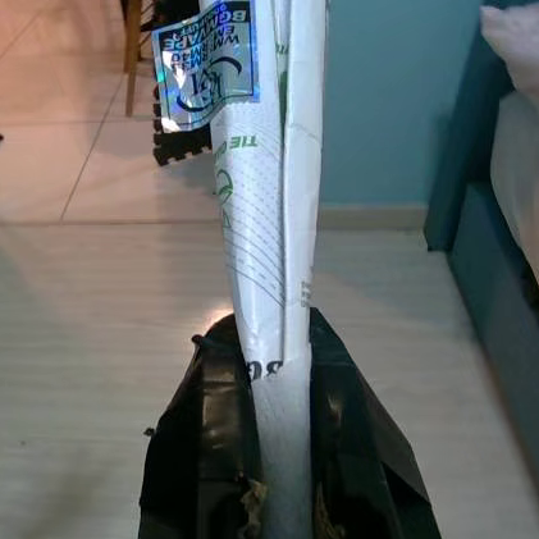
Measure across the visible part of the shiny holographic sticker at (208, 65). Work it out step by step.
Real size ≈ 2.0 cm
Edges: (202, 13), (214, 114)
Size in pixels = √((214 - 202)² + (114 - 13)²) = 102 px
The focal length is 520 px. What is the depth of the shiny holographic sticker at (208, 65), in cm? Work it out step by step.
Distance = focal length × real size / size in pixels = 520 × 2.0 / 102 = 10.2 cm
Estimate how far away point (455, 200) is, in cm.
97.3
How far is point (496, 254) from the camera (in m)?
0.824
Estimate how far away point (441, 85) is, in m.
0.920
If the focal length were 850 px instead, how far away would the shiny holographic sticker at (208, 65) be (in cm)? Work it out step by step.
Distance = focal length × real size / size in pixels = 850 × 2.0 / 102 = 16.7 cm
